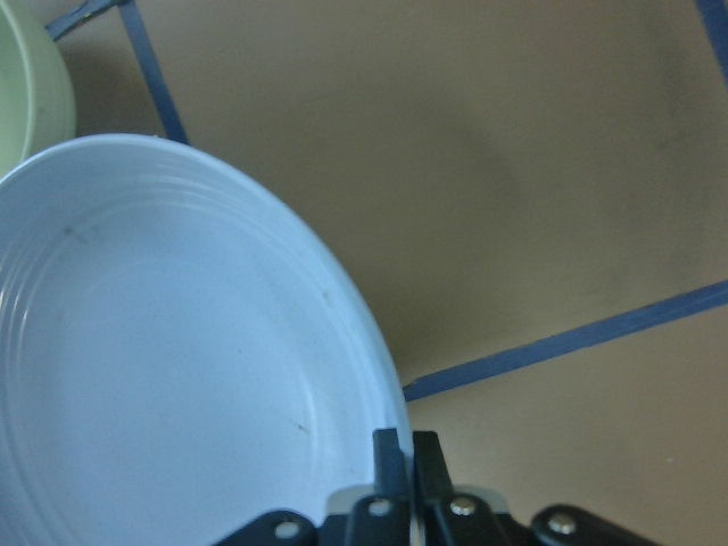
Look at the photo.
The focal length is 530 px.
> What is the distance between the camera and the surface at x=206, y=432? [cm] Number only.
20.5
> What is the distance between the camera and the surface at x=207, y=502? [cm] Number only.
20.7
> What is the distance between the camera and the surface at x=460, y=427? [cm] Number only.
25.3
